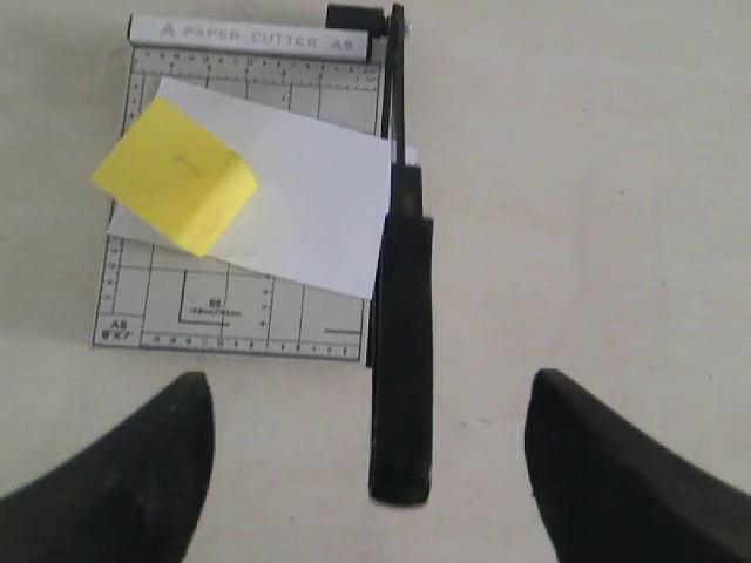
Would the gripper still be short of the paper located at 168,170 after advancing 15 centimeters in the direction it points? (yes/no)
yes

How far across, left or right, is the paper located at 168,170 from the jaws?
11.2 centimeters to the left

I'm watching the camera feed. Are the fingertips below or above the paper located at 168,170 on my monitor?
below

